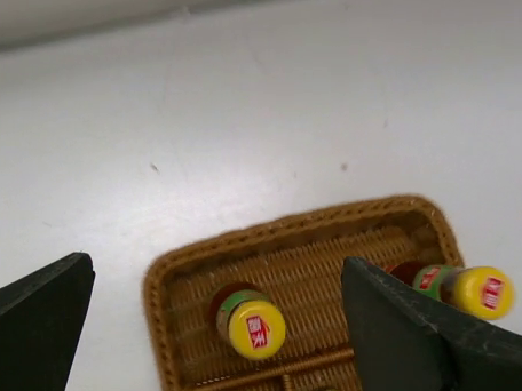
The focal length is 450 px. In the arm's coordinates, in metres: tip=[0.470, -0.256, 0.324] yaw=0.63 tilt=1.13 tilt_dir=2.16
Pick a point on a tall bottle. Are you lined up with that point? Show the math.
Tall bottle: at (256, 325)
Going straight down, the gripper lands at: (197, 304)
Offset right in the picture ≈ 0.032 m
Offset up in the picture ≈ -0.019 m
Picture right, in the arm's axes = (cos(yaw), sin(yaw)) = (cos(0.63), sin(0.63)) = (0.808, 0.589)
Picture up, in the arm's axes = (-sin(yaw), cos(yaw)) = (-0.589, 0.808)
Move = offset right · picture right + offset up · picture up = 0.032 · (0.808, 0.589) + (-0.019) · (-0.589, 0.808) = (0.037, 0.003) m
Target = tip + move = (0.470, -0.256) + (0.037, 0.003) = (0.507, -0.253) m
Length of the move = √(0.037² + 0.003²) = 0.037 m
Lined up (within 0.02 m)? 0.037 ≥ 0.02, so no
